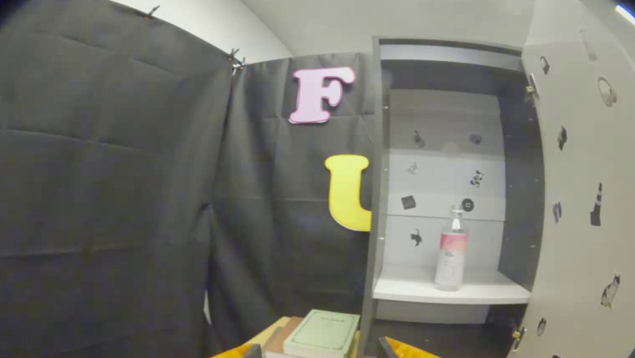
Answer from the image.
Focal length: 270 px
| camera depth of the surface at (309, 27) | 104.5 inches |
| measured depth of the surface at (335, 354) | 21.3 inches |
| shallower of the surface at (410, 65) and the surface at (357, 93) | The surface at (410, 65) |
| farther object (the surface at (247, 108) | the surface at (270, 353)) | The surface at (247, 108) |
